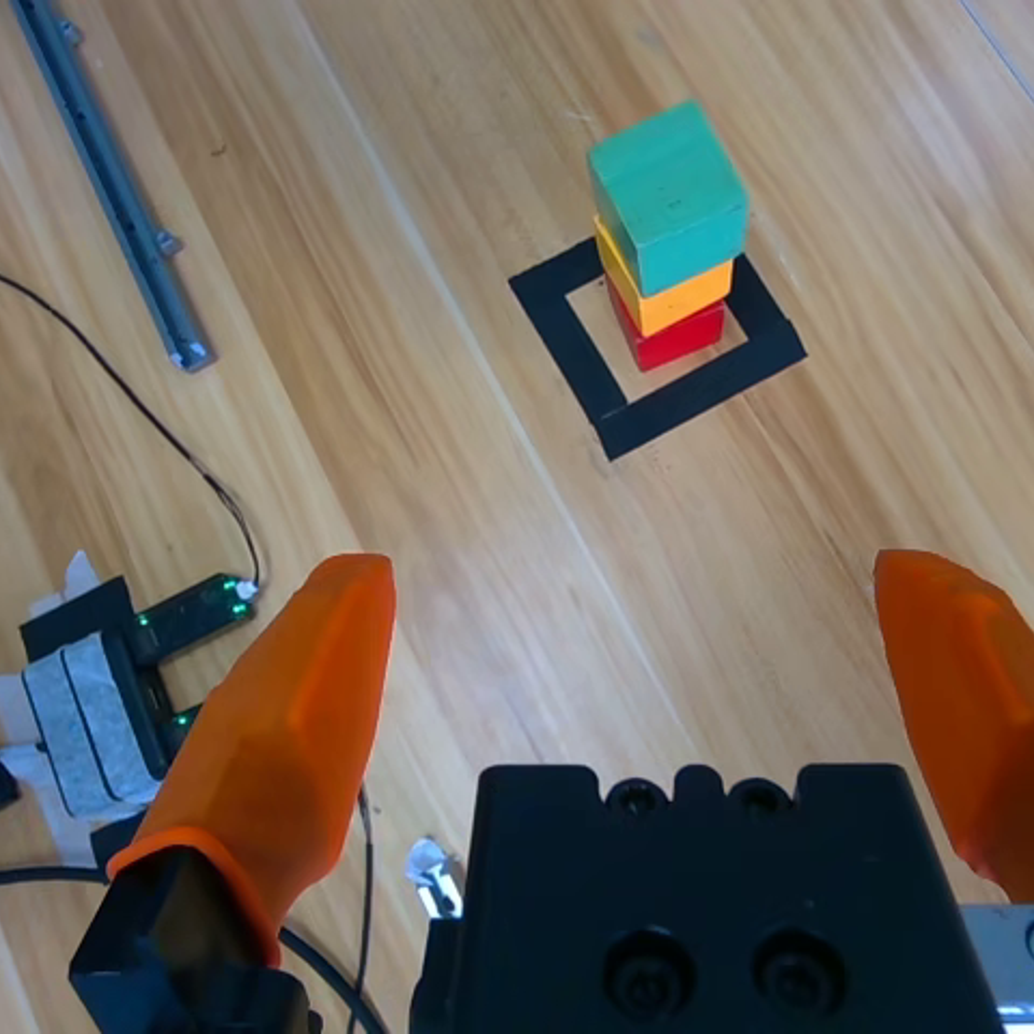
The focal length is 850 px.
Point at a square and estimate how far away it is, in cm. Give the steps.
Location: (668, 188)
Opposite edges: (633, 125), (705, 267)
Size in the image = sqrt((705 - 633)**2 + (267 - 125)**2) = 159 px
True size ~ 5.3 cm
Depth = focal length * true size / size in the image = 850 * 5.3 / 159 = 28.3 cm
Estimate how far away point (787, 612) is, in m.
0.369
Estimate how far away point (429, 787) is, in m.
0.372
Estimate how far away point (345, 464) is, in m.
0.396
